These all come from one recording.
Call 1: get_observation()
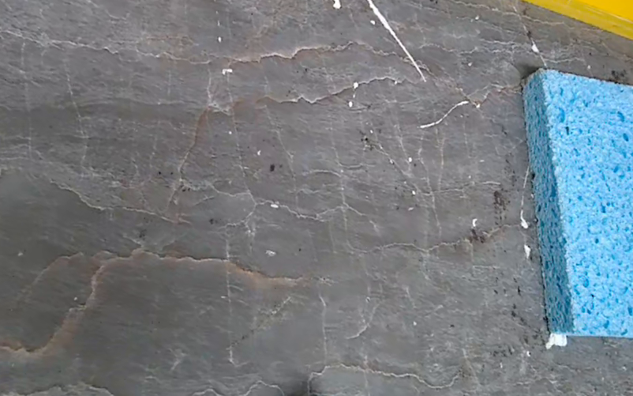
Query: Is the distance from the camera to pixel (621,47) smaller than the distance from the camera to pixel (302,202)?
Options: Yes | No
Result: No
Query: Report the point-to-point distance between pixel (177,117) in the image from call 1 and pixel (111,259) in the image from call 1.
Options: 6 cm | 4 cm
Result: 6 cm
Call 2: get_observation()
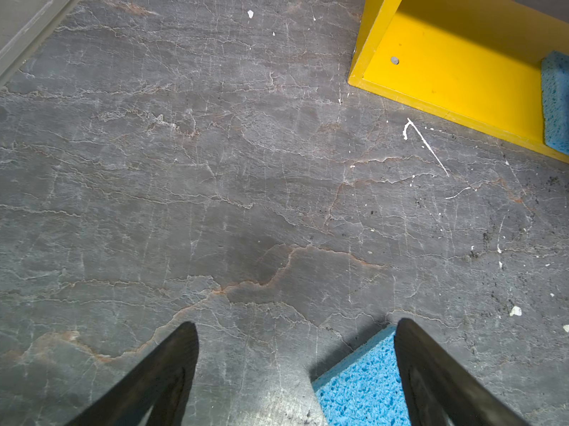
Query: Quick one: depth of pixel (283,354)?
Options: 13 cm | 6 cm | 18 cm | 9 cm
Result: 18 cm
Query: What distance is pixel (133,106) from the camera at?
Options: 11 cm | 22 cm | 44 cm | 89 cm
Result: 22 cm
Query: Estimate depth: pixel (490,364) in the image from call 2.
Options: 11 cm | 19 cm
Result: 19 cm
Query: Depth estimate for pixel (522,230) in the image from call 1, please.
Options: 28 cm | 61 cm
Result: 28 cm
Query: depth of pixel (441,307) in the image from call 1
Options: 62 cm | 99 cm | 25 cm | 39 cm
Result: 25 cm
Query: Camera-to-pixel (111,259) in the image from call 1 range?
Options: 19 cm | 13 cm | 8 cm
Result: 19 cm
